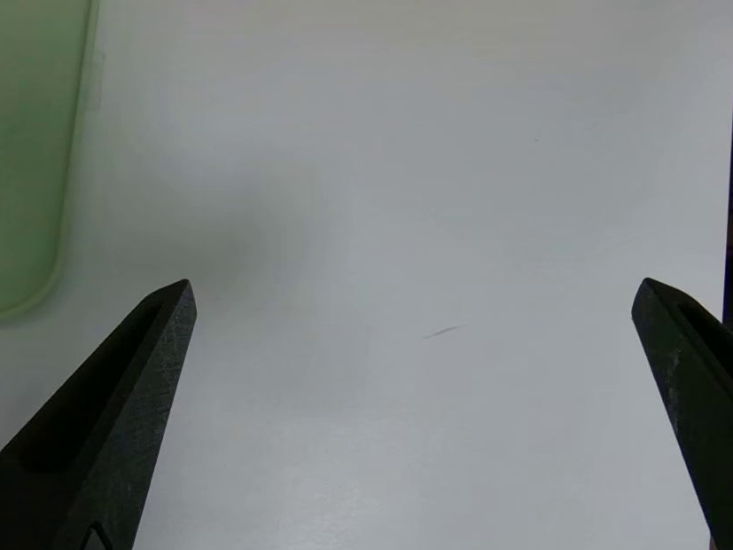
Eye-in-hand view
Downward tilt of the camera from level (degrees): 72
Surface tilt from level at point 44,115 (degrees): 1
